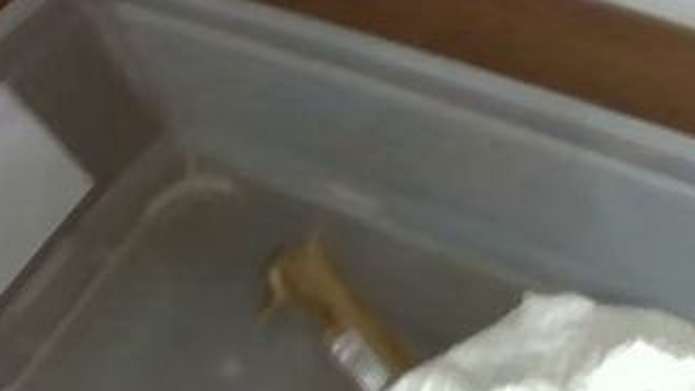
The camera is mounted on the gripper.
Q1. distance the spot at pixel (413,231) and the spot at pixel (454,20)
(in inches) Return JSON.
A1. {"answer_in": 5.6}

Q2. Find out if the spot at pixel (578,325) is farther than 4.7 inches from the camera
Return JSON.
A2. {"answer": true}

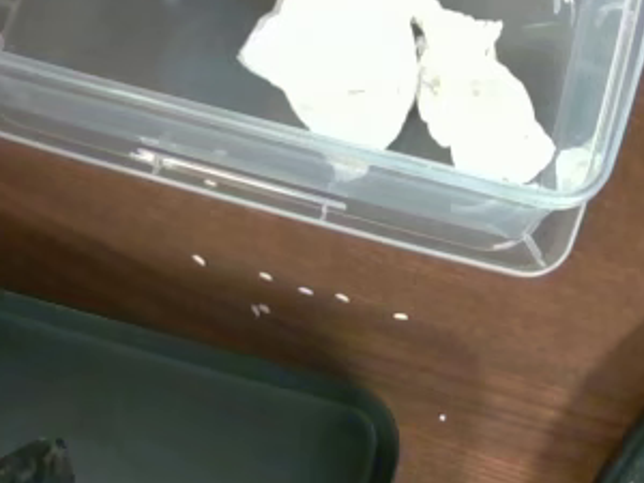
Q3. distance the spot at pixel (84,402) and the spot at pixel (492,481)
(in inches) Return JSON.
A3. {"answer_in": 7.4}

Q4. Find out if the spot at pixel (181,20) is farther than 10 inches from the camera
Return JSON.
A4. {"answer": true}

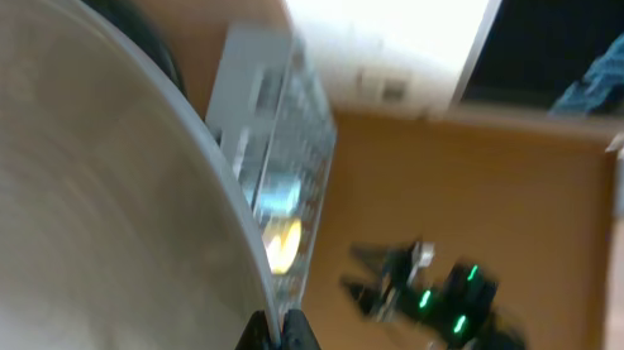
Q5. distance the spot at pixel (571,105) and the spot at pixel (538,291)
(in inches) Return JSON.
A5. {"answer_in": 17.5}

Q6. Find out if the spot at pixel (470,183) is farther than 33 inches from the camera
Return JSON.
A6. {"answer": true}

